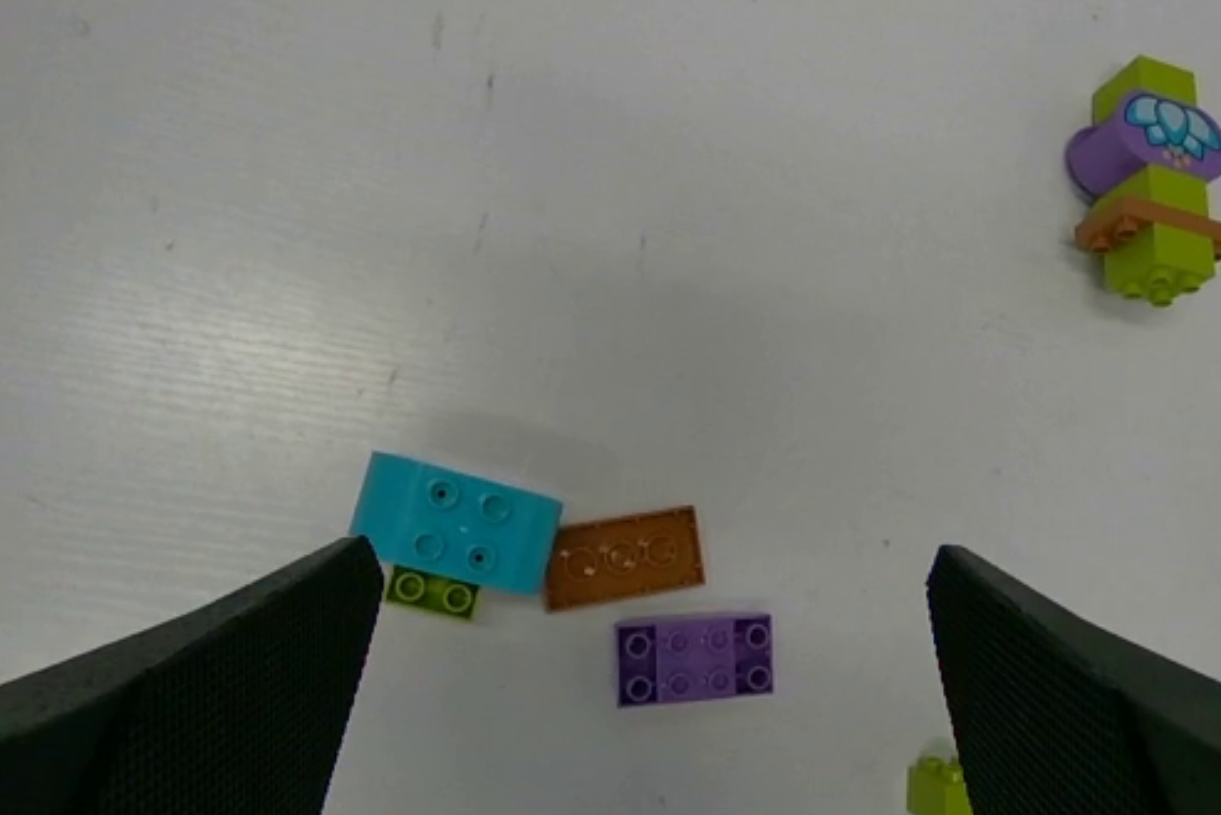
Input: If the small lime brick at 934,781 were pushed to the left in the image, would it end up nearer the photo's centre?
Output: yes
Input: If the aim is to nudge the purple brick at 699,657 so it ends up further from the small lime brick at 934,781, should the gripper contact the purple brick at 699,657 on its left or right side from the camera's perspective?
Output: right
